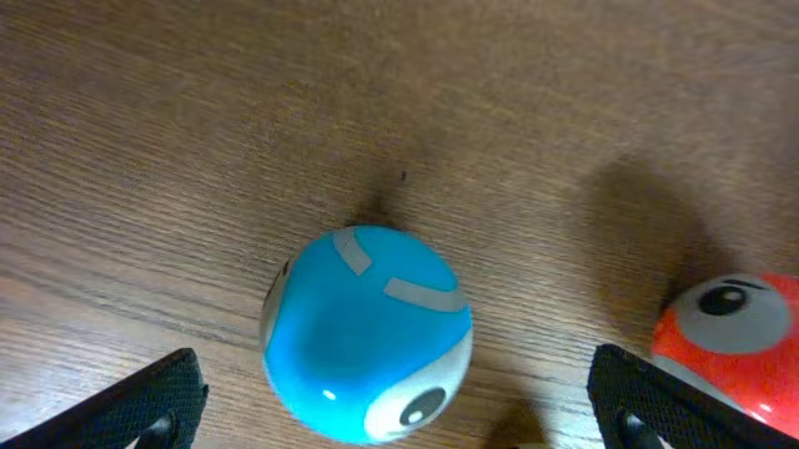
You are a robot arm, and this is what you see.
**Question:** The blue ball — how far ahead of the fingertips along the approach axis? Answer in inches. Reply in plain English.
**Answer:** Looking down the gripper's axis, the fingertips are behind the blue ball by 0.3 inches.

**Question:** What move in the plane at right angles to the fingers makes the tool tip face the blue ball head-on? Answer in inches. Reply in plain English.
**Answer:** To line the gripper up with the blue ball, it should move 0.3 inches left and 0.4 inches up.

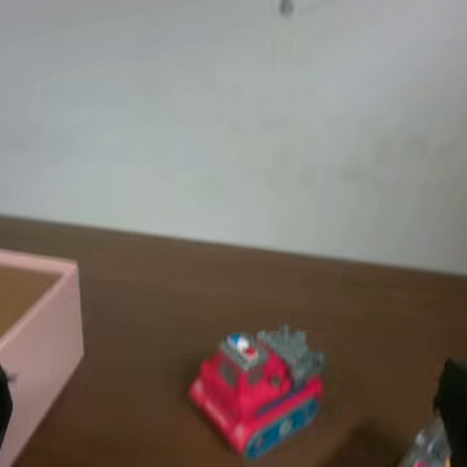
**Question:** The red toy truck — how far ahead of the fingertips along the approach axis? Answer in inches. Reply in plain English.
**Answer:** Looking down the gripper's axis, the fingertips are behind the red toy truck by 6.5 inches.

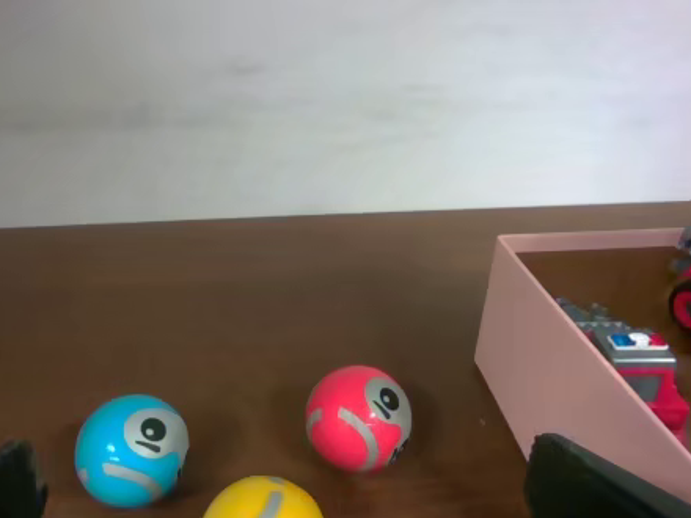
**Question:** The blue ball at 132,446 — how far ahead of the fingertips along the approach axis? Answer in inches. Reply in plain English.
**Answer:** Looking down the gripper's axis, the fingertips are behind the blue ball at 132,446 by 4.7 inches.

